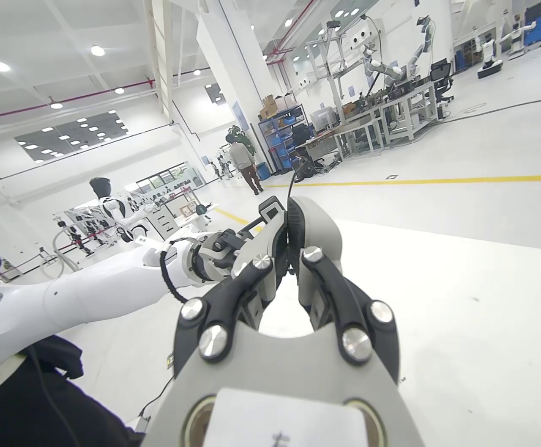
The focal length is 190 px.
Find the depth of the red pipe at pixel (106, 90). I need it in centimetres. 570.0 cm
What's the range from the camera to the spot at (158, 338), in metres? 1.649 m
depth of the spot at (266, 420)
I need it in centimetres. 4.5 cm
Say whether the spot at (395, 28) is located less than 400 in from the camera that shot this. yep
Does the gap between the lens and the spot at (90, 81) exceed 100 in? yep
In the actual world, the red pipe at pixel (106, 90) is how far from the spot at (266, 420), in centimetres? 865.6 cm
